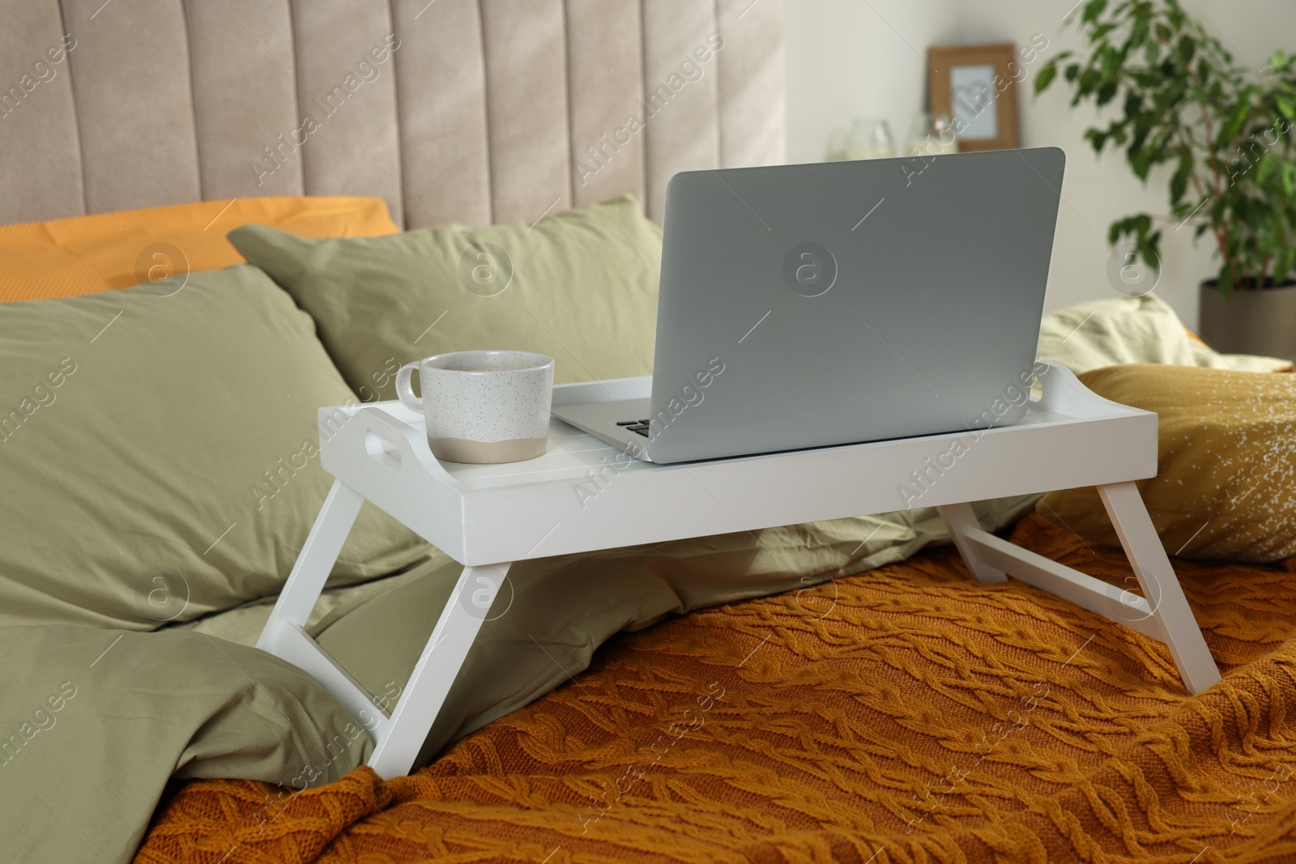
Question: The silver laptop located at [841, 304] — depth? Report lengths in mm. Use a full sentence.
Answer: In camera coordinates, the silver laptop located at [841, 304] has a depth of 1304 millimeters.

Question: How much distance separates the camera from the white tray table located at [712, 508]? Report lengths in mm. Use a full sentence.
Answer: The distance between the lens and the white tray table located at [712, 508] is 1307 millimeters.

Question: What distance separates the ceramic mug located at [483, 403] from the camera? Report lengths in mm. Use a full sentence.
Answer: The camera sees the ceramic mug located at [483, 403] at a depth of 1339 millimeters.

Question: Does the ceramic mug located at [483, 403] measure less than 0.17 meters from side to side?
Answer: yes

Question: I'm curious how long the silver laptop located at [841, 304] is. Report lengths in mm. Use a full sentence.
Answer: From one end to the other, the silver laptop located at [841, 304] is roughly 397 millimeters.

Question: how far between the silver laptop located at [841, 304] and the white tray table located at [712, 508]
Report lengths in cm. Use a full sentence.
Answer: The segment joining the silver laptop located at [841, 304] and the white tray table located at [712, 508] has a length of 17.8 centimeters.

